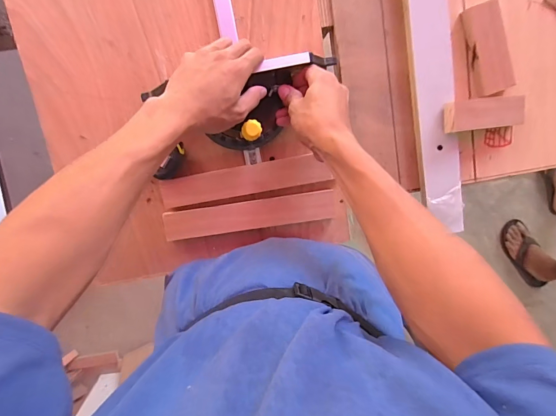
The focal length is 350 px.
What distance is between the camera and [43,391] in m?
0.203

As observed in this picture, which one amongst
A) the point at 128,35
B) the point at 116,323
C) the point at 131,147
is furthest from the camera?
the point at 116,323

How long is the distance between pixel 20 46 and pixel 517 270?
1.647 meters

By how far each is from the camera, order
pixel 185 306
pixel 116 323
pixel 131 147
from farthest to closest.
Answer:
1. pixel 116 323
2. pixel 185 306
3. pixel 131 147

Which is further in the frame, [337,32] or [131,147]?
[337,32]

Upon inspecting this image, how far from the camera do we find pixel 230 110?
40.6 centimetres

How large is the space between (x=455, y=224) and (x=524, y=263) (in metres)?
1.085

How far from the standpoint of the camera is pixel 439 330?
11.70 inches

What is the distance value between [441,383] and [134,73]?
517 millimetres

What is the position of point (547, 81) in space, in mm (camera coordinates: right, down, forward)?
(393, -185, 544)

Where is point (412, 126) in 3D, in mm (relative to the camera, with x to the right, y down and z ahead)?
(200, -122, 541)

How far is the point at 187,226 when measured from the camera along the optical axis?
0.531 m

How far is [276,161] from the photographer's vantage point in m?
0.525

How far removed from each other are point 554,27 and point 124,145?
0.619 meters

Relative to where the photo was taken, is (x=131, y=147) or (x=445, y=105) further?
(x=445, y=105)

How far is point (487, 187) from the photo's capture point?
56.50 inches

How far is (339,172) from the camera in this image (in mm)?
388

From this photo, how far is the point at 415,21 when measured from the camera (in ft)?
1.657

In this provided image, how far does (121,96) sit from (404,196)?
414 millimetres

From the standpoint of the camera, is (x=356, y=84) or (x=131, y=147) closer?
(x=131, y=147)

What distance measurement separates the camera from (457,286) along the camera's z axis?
29.2 cm

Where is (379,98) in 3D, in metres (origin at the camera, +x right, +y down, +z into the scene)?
(0.148, -0.162, 0.529)

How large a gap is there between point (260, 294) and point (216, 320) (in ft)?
0.240
